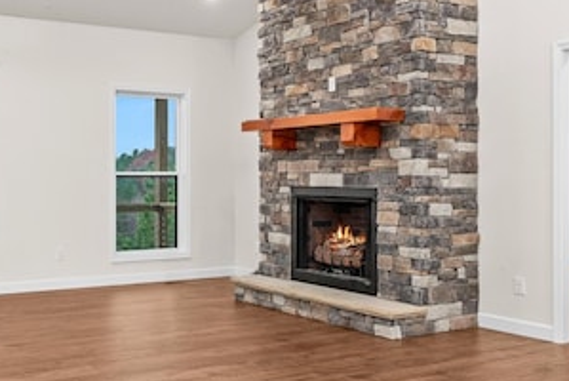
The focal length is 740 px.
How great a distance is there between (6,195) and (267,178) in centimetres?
253

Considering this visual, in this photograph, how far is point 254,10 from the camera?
777cm

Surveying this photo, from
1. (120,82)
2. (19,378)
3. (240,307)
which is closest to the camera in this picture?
(19,378)

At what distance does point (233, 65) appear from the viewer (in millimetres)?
8528

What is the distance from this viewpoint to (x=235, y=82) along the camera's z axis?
28.0 feet

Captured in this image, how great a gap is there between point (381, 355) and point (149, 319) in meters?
1.95

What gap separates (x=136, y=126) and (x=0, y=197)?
5.92 ft

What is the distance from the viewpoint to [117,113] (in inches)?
310

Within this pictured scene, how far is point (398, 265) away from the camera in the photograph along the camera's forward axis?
225 inches

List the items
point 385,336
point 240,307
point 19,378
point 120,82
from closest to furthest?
point 19,378 → point 385,336 → point 240,307 → point 120,82

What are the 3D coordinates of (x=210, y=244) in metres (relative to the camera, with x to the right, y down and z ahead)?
(-0.85, 0.61, 8.44)

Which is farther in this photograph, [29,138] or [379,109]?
[29,138]

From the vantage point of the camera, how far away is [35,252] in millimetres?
7145

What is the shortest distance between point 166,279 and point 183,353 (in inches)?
129

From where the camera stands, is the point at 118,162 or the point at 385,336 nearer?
the point at 385,336

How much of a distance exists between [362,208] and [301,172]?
2.39 ft

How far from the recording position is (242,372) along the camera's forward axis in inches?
172

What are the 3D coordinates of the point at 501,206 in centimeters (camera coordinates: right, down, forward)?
(154, 11, 574)

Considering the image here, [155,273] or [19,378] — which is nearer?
[19,378]

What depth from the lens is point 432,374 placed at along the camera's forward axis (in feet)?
14.7

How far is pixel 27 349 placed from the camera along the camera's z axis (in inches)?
188

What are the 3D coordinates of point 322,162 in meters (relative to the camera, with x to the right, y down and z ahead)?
(0.30, -0.23, 6.34)

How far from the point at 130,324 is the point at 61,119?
2615 mm
